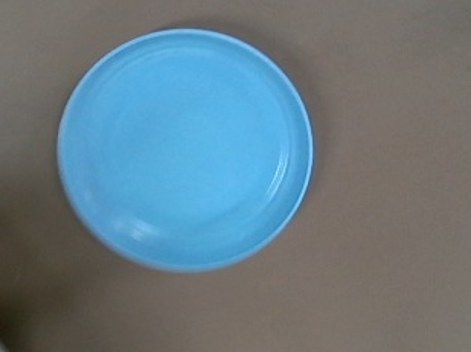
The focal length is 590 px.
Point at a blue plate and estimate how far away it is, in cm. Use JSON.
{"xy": [185, 136], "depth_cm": 47.5}
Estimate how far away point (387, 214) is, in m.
0.515
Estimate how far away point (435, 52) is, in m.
0.467
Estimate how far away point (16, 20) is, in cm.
44.7
